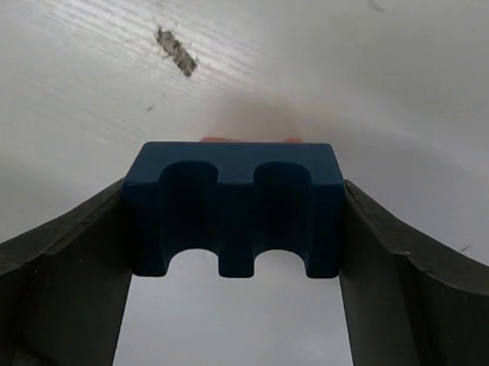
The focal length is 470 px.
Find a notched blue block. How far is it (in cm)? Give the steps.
Location: (237, 201)
Edges: (232, 143), (232, 276)
Apparent span = 276 - 143 = 133 px
True span ≈ 4.0 cm
Depth = focal length × true span / apparent span = 470 × 4.0 / 133 = 14.1 cm
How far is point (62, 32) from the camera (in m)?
0.270
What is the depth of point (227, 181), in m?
0.129
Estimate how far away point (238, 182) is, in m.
0.128
